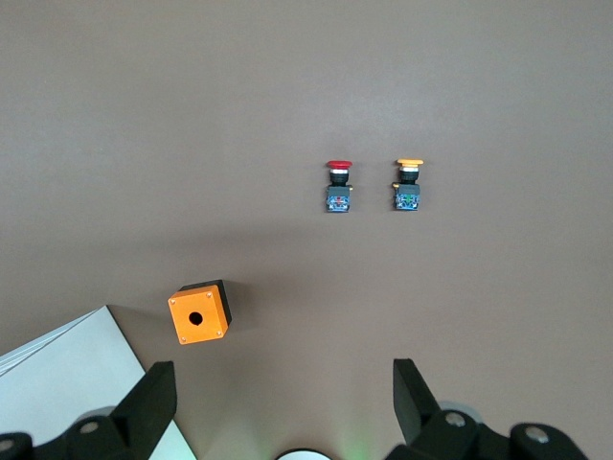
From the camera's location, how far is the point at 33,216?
0.615 m

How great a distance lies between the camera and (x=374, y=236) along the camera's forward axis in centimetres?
60.7

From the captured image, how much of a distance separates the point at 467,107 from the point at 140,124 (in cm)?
51.1

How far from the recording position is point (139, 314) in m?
0.642

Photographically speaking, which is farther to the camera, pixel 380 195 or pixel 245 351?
pixel 245 351

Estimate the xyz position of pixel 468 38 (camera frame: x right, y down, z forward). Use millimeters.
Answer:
(238, -286, 545)

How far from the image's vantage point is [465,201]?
23.28 inches

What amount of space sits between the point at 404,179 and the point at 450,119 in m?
0.119

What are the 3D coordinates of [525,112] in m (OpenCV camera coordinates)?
(0.332, -0.182, 0.563)

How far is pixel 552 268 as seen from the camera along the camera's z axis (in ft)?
1.992

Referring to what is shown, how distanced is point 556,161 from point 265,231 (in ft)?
1.553

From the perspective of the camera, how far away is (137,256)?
62.4cm

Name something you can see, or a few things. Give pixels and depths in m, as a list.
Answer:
- red-capped button (339,182): 0.572 m
- orange box (199,313): 0.584 m

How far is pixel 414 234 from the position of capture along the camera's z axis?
1.981ft

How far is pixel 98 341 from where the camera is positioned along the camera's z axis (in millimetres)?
582

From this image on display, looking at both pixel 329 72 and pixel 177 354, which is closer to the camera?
pixel 329 72

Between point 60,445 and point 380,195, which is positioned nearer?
point 60,445

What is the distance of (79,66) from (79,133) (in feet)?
0.334
